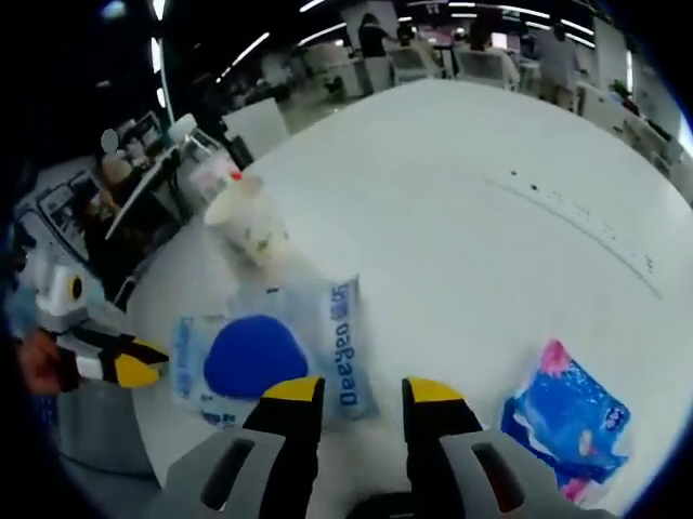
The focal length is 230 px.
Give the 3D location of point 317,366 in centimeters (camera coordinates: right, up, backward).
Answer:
(-2.7, -6.8, -15.2)

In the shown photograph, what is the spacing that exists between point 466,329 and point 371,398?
8.2 centimetres

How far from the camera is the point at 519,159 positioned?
0.237 m

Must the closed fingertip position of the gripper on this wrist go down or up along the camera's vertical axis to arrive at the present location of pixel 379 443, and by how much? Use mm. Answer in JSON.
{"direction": "down", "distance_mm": 60}

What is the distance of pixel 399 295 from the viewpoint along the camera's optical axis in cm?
18.0

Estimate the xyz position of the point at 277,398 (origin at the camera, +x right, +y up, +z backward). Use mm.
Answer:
(-33, -54, -83)

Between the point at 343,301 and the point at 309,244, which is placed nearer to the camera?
the point at 343,301

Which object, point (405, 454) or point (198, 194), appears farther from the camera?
point (198, 194)

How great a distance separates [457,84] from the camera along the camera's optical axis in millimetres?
512

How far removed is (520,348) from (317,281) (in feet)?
0.551

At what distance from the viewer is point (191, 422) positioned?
0.501ft

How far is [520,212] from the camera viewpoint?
19.0 centimetres

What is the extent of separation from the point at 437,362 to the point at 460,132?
358 millimetres

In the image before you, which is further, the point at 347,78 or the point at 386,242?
the point at 347,78

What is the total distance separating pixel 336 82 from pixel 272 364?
13.320ft

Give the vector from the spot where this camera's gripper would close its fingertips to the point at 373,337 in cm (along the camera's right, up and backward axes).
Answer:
(0.1, 0.5, -3.9)

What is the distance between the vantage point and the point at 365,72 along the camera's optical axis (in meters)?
2.304

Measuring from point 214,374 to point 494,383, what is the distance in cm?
22.9

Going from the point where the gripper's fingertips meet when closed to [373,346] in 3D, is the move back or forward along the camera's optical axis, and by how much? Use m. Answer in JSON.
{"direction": "forward", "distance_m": 0.035}

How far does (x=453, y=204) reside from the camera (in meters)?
0.219

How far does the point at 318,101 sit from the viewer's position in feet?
10.344

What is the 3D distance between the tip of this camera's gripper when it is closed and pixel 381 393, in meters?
0.032

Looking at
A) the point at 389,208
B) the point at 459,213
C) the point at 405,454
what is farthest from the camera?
the point at 389,208

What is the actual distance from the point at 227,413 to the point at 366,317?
151 mm

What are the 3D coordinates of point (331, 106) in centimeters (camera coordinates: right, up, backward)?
(-36.1, 242.8, -276.1)

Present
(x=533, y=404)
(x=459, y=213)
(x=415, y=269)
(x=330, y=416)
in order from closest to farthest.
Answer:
(x=533, y=404) < (x=330, y=416) < (x=415, y=269) < (x=459, y=213)

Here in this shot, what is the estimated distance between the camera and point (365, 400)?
12.5 centimetres
